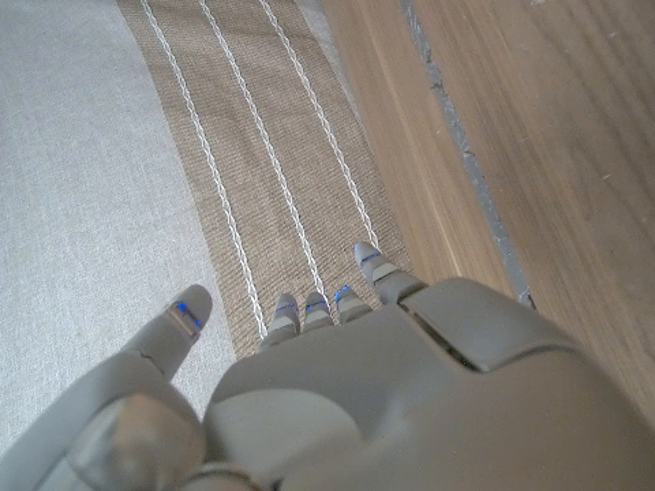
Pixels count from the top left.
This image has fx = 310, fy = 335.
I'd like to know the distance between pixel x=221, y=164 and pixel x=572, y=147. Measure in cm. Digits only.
51.1

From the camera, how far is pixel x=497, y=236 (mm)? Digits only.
214

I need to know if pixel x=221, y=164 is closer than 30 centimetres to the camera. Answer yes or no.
no

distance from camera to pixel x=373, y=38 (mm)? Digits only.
345

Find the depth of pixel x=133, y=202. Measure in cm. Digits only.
50.8

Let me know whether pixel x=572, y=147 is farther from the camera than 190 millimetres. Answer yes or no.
no

